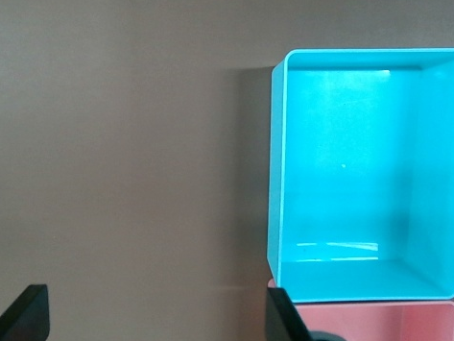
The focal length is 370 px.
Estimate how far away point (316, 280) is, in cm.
52.5
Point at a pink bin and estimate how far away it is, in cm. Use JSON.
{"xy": [419, 328], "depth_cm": 55.8}
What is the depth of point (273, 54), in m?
0.53
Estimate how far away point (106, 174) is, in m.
0.55
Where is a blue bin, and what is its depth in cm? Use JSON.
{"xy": [372, 134], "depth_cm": 54.7}
